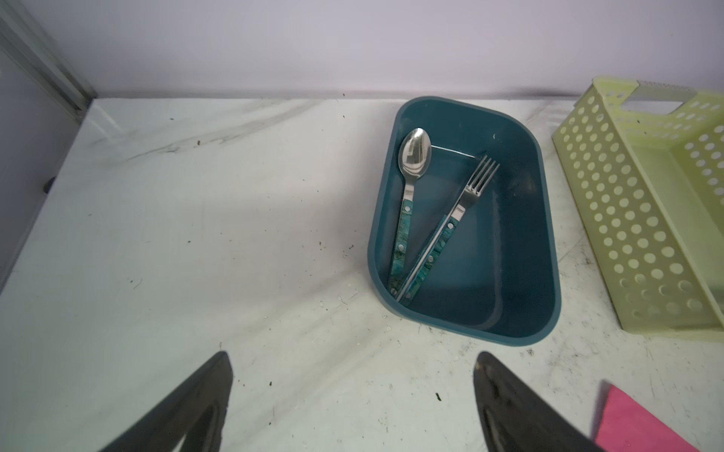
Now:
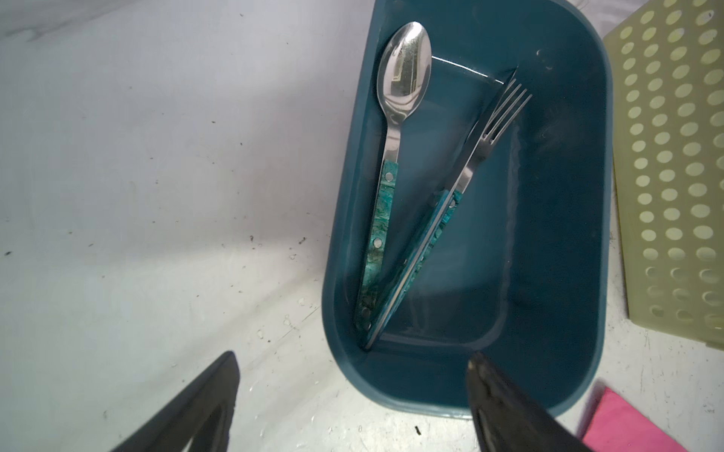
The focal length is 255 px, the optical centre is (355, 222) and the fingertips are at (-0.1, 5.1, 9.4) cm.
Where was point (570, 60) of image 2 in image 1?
[517, 143]
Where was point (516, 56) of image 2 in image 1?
[487, 144]
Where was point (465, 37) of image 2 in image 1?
[453, 135]
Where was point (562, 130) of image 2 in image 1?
[520, 181]
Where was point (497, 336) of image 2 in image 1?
[497, 320]
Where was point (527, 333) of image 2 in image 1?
[516, 312]
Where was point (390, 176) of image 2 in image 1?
[407, 208]
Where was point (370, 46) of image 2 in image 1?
[392, 140]
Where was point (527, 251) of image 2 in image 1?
[511, 259]
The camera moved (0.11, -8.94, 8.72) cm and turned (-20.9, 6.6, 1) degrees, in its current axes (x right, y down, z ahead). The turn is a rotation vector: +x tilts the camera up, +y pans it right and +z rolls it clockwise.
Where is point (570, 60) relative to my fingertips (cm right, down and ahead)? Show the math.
Same point in image 1: (517, 143)
Lens distortion: small
Corrected for the turn = (517, 143) rotated by (20.9, -6.6, -1) degrees = (504, 30)
Shift in x = 504 - 570 = -66 px
Pixels from centre = 504 - 355 = 149 px
Depth = (focal length × move right - pixels from centre × move ahead) / shift = (255 × 0.11 - 149 × 8.72) / (-66) = (28.05 - 1299.28) / (-66) = -1271.23 / (-66) = 19.3 cm
Right of the camera ≈ 16.4 cm
Down from the camera ≈ -11.6 cm
From the fingertips = (right, down, depth) - fingertips = (16.4, -11.6, 19.3) - (-0.1, 5.1, 9.4) = (16.5, -16.7, 9.9) cm
Between the fingers? no
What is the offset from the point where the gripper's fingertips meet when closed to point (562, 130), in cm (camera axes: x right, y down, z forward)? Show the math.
Same point in image 1: (520, 181)
Lens distortion: small
Corrected for the turn = (520, 181) rotated by (20.9, -6.6, -1) degrees = (498, 78)
Shift in x = 498 - 562 = -64 px
Pixels from centre = 498 - 355 = 143 px
Depth = (focal length × move right - pixels from centre × move ahead) / shift = (255 × 0.11 - 143 × 8.72) / (-64) = (28.05 - 1246.96) / (-64) = -1218.91 / (-64) = 19.0 cm
Right of the camera ≈ 15.5 cm
Down from the camera ≈ -6.5 cm
From the fingertips = (right, down, depth) - fingertips = (15.5, -6.5, 19.0) - (-0.1, 5.1, 9.4) = (15.6, -11.6, 9.6) cm
Between the fingers? no
